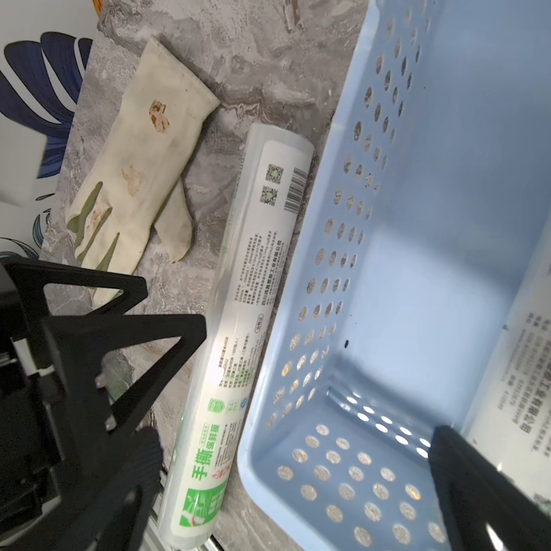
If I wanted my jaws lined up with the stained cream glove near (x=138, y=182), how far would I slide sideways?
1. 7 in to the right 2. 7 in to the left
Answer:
2
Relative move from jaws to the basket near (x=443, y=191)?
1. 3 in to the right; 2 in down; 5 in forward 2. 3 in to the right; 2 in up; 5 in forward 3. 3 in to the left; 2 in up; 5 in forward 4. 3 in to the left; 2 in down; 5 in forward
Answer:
2
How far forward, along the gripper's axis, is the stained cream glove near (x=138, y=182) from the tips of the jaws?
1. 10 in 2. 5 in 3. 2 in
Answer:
1
